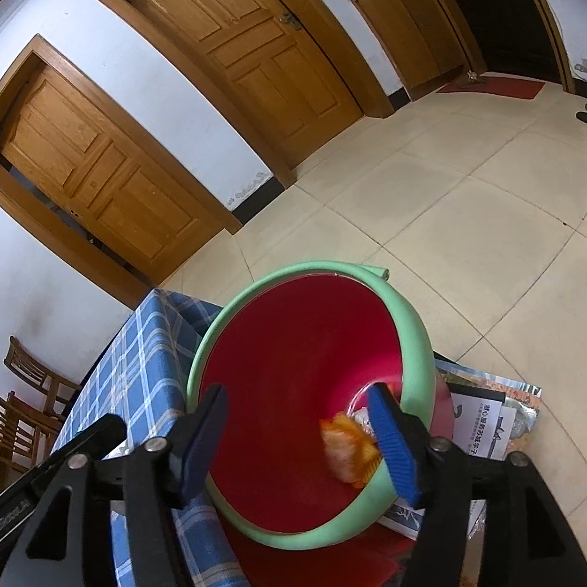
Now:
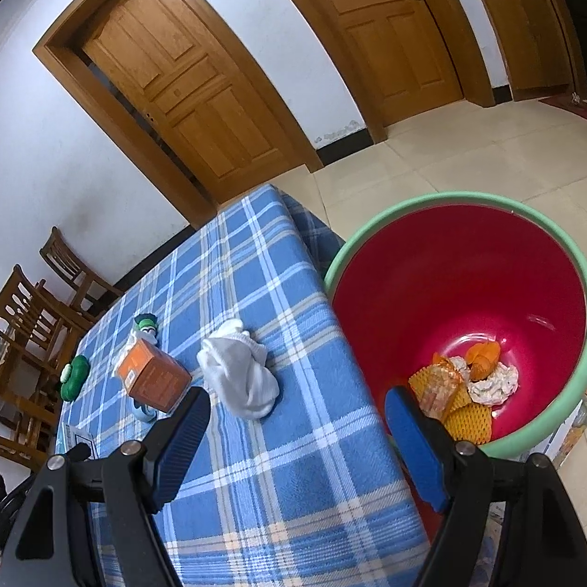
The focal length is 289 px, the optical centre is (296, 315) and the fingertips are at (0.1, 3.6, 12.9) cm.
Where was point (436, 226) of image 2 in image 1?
[280, 304]
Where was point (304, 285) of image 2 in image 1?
[162, 403]
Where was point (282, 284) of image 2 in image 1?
[151, 402]
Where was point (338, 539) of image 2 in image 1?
out of view
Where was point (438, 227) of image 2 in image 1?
[283, 304]
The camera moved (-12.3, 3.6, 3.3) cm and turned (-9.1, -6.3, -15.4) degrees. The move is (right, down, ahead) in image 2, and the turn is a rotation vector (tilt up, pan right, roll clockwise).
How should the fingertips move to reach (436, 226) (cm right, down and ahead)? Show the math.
Same point in image 1: (280, 304)
Lens distortion: too large to triangulate
Estimated depth ≈ 26.9 cm
Right of the camera ≈ 14.8 cm
Down from the camera ≈ -9.3 cm
Offset = (right, down, depth) − fingertips = (14.8, -9.3, 26.9) − (0.1, 3.6, 12.9) = (14.7, -12.9, 14.0) cm
Between the fingers? no
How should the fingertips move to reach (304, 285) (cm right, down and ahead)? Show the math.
Same point in image 1: (162, 403)
Lens distortion: too large to triangulate
Estimated depth ≈ 24.2 cm
Right of the camera = (x − centre x) × depth / focal length = (304 − 296) × 24.2 / 289 = 0.7 cm
Down from the camera = (y − centre y) × depth / focal length = (285 − 315) × 24.2 / 289 = -2.5 cm
Offset = (right, down, depth) − fingertips = (0.7, -2.5, 24.2) − (0.1, 3.6, 12.9) = (0.6, -6.1, 11.3) cm
Between the fingers? no
